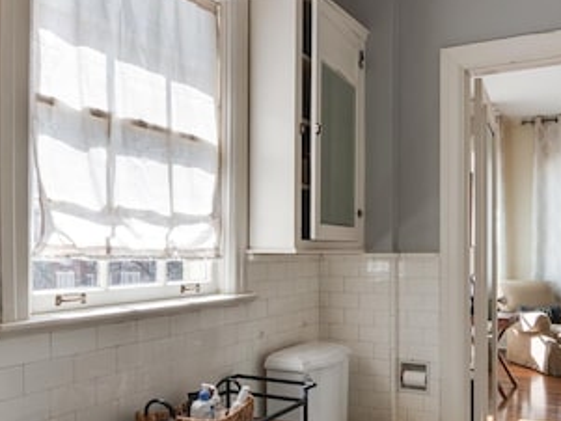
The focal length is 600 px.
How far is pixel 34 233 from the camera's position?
5.28 ft

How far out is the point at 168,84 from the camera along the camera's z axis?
207 centimetres

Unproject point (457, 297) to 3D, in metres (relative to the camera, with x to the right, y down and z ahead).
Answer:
(0.82, 0.40, 2.70)

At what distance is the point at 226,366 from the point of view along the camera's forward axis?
2256 mm

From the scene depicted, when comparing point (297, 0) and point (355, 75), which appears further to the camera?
point (355, 75)

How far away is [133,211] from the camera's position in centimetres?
191

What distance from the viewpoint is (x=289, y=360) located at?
2390mm

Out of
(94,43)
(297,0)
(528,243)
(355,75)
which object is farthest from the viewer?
(528,243)

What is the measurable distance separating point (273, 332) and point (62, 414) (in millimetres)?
1104

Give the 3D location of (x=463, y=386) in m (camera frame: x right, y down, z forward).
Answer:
(0.84, 0.81, 2.68)

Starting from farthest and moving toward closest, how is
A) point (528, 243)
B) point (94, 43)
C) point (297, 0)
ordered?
point (528, 243)
point (297, 0)
point (94, 43)

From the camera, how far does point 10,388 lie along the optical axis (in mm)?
1476

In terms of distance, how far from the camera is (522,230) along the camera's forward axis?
6.86 meters

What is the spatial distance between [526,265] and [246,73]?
5.42 m

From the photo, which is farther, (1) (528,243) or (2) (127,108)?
(1) (528,243)

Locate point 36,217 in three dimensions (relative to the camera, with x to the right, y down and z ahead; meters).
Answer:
(-0.65, 0.02, 1.62)

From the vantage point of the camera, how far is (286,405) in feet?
7.85

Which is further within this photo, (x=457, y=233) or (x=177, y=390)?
(x=457, y=233)

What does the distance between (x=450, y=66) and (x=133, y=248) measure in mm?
1725

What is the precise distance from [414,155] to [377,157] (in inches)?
7.0

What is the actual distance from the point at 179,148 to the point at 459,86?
4.58 ft

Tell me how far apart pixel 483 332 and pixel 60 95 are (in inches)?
89.0

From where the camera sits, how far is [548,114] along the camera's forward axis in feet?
21.9
